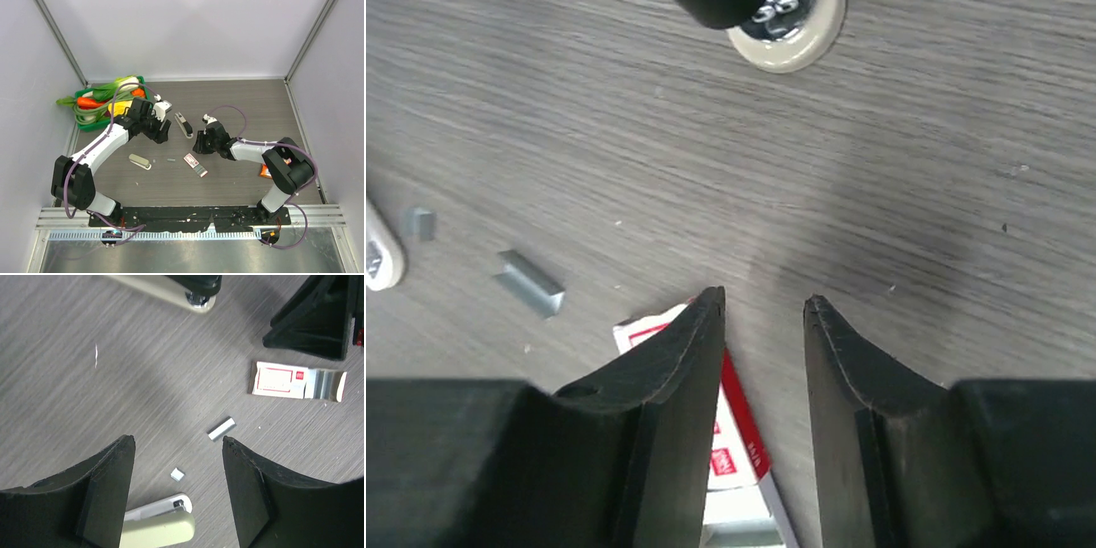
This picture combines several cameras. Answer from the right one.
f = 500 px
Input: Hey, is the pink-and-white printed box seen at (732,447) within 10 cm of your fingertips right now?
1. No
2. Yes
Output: 2.
